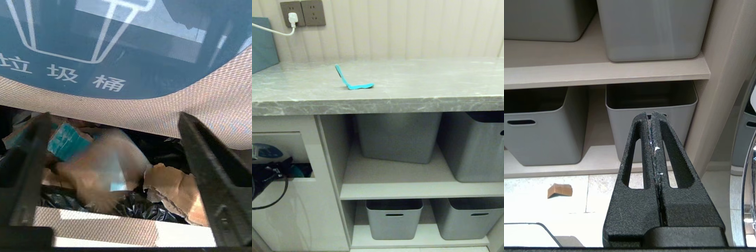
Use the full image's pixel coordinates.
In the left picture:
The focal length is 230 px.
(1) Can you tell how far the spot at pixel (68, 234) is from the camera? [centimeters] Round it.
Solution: roughly 13 centimeters
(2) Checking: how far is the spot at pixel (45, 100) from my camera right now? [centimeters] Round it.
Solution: roughly 12 centimeters
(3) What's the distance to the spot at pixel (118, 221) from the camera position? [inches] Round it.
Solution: roughly 6 inches
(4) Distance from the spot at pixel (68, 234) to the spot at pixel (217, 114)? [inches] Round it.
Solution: roughly 4 inches
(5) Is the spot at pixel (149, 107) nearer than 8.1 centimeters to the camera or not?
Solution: no
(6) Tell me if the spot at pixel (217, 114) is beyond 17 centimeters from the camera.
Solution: no
